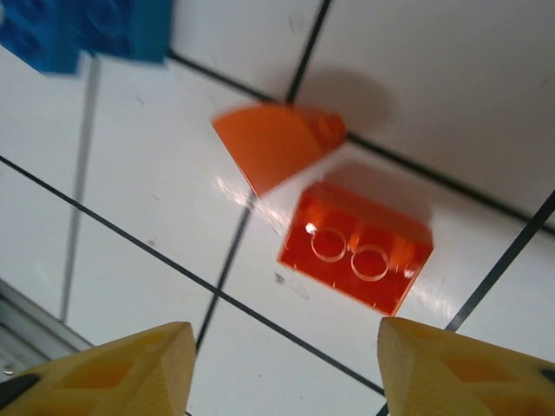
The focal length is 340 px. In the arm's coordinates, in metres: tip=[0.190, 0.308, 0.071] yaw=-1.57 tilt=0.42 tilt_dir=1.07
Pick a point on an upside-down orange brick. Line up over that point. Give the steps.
Upside-down orange brick: pixel (355, 257)
Spot straight below the gripper: (322, 275)
Gap right in the image ≈ 0.012 m
Gap up in the image ≈ 0.009 m
Image right, in the arm's axes = (cos(yaw), sin(yaw)) = (cos(-1.57), sin(-1.57)) = (0.001, -1.000)
Image up, in the arm's axes = (-sin(yaw), cos(yaw)) = (1.000, 0.001)
Move = gap right × image right + gap up × image up = 0.012 × (0.001, -1.000) + 0.009 × (1.000, 0.001) = (0.009, -0.012) m
New position = tip + move = (0.190, 0.308) + (0.009, -0.012) = (0.199, 0.296) m
Length of the move = √(0.009² + (-0.012)²) = 0.015 m
Lined up already (within 0.02 m)? 0.015 < 0.02, so yes
